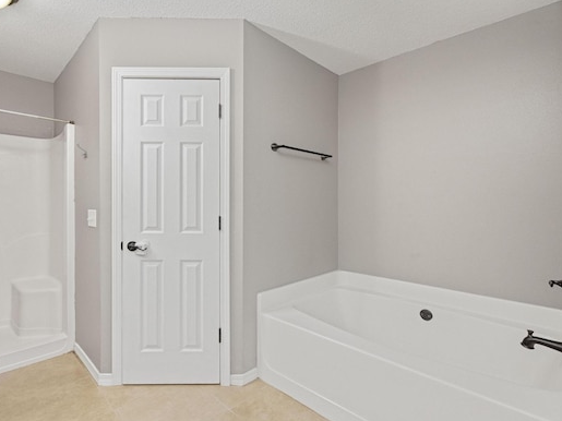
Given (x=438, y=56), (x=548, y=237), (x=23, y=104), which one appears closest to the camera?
(x=548, y=237)

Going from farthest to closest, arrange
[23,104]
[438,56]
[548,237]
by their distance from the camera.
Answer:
[23,104] → [438,56] → [548,237]

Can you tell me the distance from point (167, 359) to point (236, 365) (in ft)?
1.44

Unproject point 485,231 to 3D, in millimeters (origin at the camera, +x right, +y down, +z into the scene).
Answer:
(1325, 137, 2285)

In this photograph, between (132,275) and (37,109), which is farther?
(37,109)

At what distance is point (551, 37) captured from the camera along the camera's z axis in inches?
79.4

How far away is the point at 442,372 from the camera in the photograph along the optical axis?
1.55m

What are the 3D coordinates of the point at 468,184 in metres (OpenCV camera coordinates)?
(1.26, -0.17, 2.34)

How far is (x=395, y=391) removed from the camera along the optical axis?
1.62 m

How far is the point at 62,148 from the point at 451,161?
3054mm

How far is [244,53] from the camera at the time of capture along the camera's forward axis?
212cm

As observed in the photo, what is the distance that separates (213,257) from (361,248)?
1333 millimetres

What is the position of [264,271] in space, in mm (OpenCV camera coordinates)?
(-116, 413, 2317)

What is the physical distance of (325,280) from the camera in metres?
2.84

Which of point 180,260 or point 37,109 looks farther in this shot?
point 37,109

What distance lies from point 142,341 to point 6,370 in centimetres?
105

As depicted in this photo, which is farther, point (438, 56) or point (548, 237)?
point (438, 56)

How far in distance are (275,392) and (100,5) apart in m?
2.56

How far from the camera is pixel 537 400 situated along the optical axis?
1336mm

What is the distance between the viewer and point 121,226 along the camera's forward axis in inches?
81.8

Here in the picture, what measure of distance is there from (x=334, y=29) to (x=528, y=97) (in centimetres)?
125

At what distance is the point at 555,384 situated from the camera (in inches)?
68.7

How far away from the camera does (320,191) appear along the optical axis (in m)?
2.82
